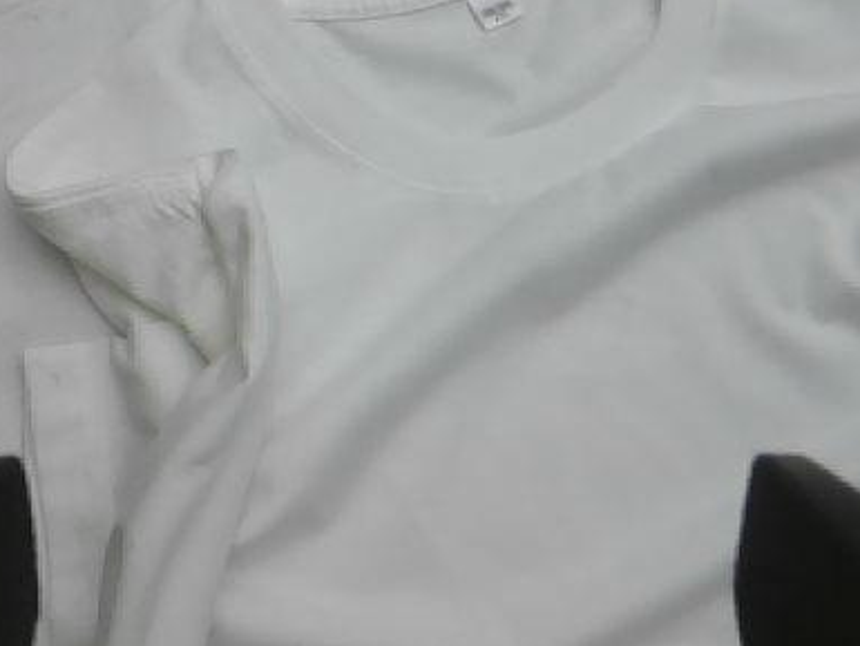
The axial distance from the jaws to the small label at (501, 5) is 294 mm.
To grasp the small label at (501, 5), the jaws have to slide right.
